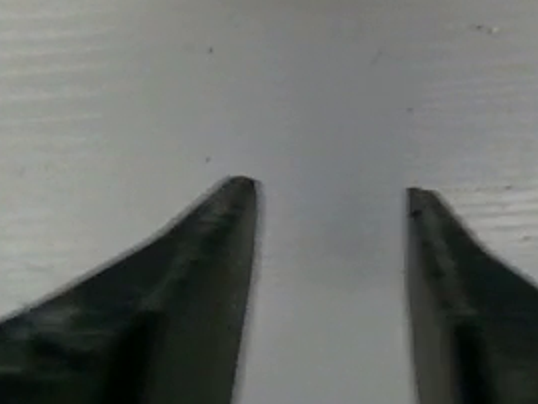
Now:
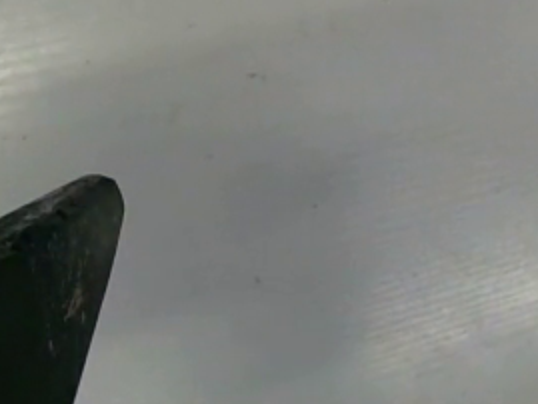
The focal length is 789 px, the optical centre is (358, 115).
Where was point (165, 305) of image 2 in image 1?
[321, 257]
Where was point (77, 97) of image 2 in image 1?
[276, 14]
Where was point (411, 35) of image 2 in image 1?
out of view
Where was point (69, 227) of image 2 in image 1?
on the gripper
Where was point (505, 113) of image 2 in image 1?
out of view
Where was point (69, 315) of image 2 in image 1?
on the gripper
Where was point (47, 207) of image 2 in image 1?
on the gripper
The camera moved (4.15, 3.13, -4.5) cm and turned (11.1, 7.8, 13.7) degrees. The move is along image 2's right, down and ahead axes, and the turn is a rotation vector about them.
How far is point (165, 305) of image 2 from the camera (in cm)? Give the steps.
Match in image 1: (321, 257)
Lens distortion: small
Corrected for the turn = (321, 257) rotated by (-11.1, -7.8, -13.7) degrees = (264, 443)
Disparity in y = 443 - 305 = 138 px
Pixels from centre = 443 - 115 = 328 px
Depth = (focal length * move down - pixels from centre * move ahead) / disparity = (789 * 3.13 - 328 * (-4.5)) / 138 = (2469.57 - (-1476)) / 138 = 3945.57 / 138 = 28.6 cm
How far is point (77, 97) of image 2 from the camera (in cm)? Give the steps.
Match in image 1: (276, 14)
Lens distortion: small
Corrected for the turn = (276, 14) rotated by (-11.1, -7.8, -13.7) degrees = (163, 201)
Disparity in y = 201 - 97 = 104 px
Pixels from centre = 201 - 115 = 86 px
Depth = (focal length * move down - pixels from centre * move ahead) / disparity = (789 * 3.13 - 86 * (-4.5)) / 104 = (2469.57 - (-387)) / 104 = 2856.57 / 104 = 27.5 cm
